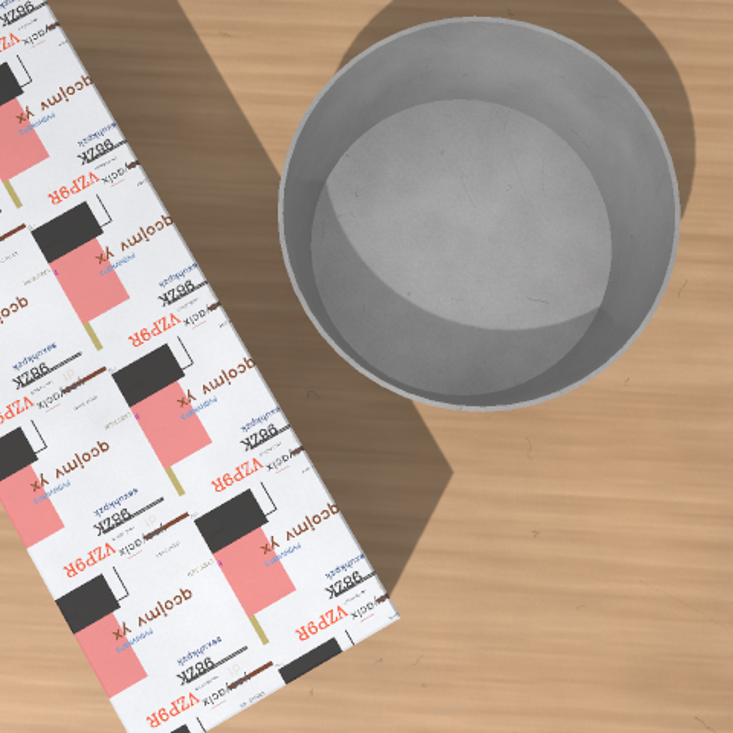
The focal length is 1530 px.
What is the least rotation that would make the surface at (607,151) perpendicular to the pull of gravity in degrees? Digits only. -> 81
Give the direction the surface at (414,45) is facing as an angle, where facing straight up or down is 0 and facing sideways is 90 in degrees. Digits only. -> 83
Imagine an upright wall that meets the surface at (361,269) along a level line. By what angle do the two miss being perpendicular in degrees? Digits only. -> 0
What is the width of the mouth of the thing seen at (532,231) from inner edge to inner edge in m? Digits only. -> 0.127
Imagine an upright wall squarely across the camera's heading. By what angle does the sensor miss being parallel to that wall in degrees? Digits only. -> 83
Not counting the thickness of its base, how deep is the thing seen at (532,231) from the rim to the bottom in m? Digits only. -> 0.059
